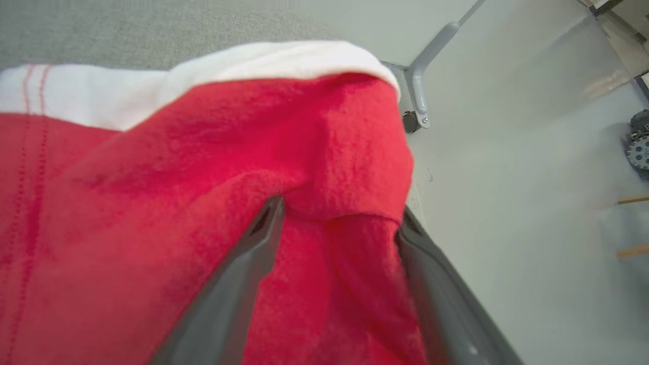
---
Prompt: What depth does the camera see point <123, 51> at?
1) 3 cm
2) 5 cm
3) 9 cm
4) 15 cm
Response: 4

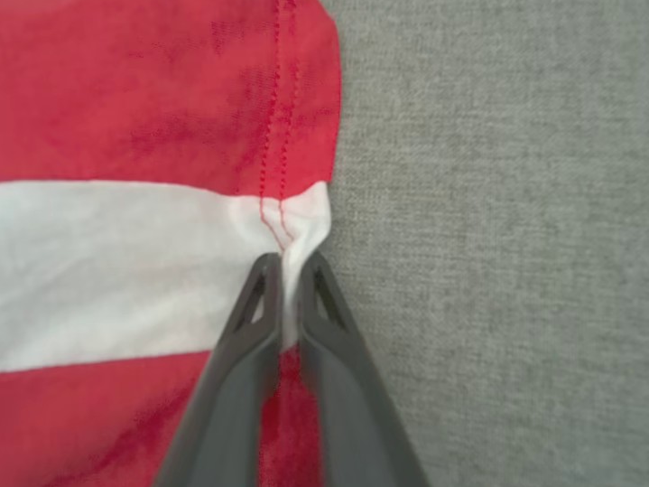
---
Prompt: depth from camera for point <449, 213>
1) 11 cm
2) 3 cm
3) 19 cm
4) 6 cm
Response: 1

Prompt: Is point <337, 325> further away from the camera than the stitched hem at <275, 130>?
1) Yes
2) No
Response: 2

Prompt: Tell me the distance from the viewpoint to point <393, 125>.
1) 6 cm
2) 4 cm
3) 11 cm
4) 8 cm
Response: 3

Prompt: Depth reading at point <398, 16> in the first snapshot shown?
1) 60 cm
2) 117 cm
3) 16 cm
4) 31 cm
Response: 1

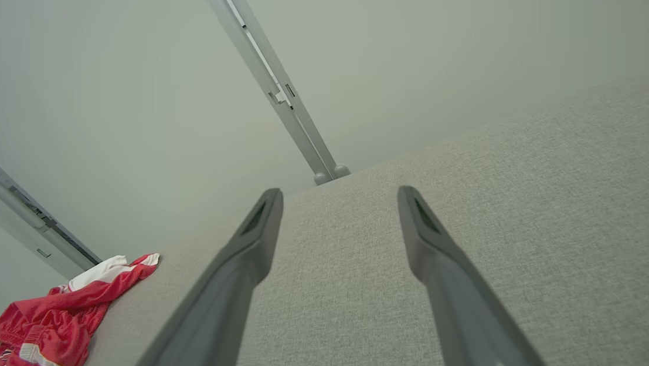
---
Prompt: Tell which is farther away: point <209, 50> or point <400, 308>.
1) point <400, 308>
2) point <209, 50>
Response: 2

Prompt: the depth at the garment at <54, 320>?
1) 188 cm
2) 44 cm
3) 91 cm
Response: 2

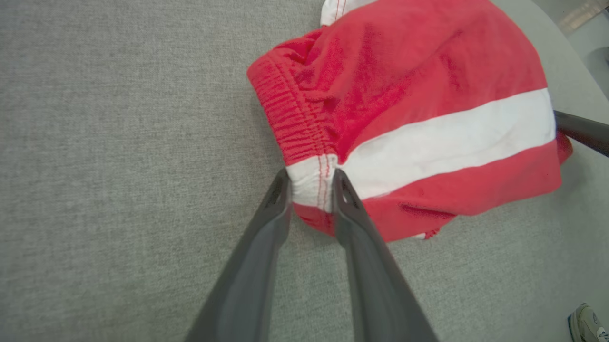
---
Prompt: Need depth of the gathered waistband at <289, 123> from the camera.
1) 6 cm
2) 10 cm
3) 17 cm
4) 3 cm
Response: 2

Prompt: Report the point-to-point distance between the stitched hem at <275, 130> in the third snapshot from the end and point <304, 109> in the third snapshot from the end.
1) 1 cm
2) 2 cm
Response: 1

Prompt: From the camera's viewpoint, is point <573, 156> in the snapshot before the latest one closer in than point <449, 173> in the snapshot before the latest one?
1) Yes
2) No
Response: 1

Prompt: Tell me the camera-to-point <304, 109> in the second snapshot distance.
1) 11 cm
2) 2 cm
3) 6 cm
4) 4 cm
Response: 1

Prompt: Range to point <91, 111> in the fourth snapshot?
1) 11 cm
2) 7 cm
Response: 1

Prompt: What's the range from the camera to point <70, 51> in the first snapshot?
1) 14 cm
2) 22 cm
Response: 1

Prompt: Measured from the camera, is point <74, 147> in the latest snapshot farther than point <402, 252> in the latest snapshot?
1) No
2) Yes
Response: 1

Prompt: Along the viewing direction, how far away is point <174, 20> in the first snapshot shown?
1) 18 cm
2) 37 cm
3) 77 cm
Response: 1

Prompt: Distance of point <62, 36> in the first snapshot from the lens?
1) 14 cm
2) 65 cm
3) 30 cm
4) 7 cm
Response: 1

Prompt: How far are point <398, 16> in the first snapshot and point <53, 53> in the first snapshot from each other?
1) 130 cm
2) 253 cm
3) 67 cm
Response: 3

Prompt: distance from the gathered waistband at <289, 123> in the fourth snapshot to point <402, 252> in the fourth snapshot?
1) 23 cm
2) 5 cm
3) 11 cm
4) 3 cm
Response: 3

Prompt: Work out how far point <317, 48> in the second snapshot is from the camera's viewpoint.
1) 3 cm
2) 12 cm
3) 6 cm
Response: 2

